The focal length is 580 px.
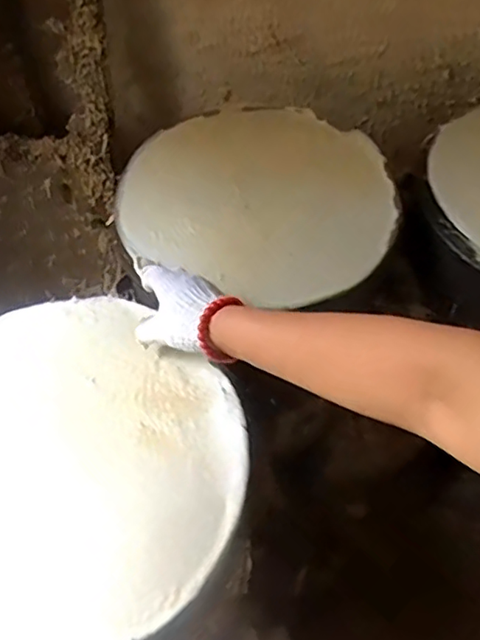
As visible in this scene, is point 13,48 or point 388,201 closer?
point 388,201

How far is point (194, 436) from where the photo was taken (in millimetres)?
571

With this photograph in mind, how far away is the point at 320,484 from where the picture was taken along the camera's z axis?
1.423m

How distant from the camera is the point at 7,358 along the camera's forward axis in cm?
62.5

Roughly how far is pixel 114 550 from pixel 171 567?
0.056 m

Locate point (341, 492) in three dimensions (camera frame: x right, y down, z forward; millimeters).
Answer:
(249, 421, 1411)

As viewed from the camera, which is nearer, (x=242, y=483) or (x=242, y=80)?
(x=242, y=483)

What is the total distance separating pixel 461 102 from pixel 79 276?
2.779 ft

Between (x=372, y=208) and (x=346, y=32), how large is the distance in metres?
0.422

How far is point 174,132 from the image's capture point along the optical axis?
0.862 meters

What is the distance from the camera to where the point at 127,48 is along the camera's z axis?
104.8cm

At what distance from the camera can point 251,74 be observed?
41.78 inches

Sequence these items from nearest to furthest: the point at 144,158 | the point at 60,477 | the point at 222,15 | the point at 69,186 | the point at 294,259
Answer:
1. the point at 60,477
2. the point at 294,259
3. the point at 144,158
4. the point at 222,15
5. the point at 69,186

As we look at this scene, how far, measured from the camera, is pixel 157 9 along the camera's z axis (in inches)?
38.87

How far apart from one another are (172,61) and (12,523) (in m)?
0.836

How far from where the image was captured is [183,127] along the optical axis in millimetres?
873

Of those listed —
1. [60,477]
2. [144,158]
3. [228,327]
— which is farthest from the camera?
[144,158]

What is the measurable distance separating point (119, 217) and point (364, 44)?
56.9 cm

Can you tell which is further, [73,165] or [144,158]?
[73,165]

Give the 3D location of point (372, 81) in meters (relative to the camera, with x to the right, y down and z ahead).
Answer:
(0.242, -0.434, 1.062)

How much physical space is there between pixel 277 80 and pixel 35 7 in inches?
17.20

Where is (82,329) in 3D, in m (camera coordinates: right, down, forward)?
(-0.176, 0.010, 0.652)

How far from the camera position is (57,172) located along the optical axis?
1.092m
